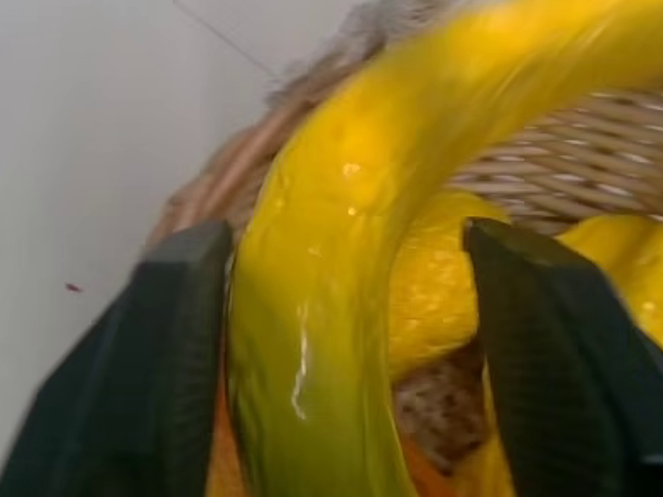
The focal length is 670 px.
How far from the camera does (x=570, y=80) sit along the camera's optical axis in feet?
0.363

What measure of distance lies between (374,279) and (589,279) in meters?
0.027

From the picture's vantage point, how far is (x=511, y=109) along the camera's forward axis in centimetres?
10.8

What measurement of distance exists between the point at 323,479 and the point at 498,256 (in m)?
0.038

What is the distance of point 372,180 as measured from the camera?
0.307ft

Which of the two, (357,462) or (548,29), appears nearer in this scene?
(357,462)

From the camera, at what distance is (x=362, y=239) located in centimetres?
9.0

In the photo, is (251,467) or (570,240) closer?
(251,467)

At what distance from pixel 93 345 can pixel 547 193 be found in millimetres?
174

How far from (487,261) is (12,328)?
203 millimetres

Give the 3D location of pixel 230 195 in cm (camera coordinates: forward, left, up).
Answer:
(15.8, 2.4, 1.3)

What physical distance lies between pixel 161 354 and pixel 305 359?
0.021 m

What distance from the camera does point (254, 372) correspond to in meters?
0.083

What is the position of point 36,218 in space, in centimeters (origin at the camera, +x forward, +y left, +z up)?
(26.7, 12.1, 1.2)

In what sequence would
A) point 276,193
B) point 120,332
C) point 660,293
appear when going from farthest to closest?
point 660,293 > point 276,193 > point 120,332

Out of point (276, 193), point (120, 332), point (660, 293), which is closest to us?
point (120, 332)

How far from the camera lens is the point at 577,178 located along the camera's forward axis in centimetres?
21.0

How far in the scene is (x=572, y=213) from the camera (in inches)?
8.49

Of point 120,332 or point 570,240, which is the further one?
point 570,240

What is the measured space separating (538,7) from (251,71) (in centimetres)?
21.4

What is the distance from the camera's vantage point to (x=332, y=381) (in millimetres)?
81

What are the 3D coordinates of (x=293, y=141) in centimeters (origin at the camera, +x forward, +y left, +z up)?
(9.8, 0.6, 1.6)

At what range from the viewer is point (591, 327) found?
7.1 cm
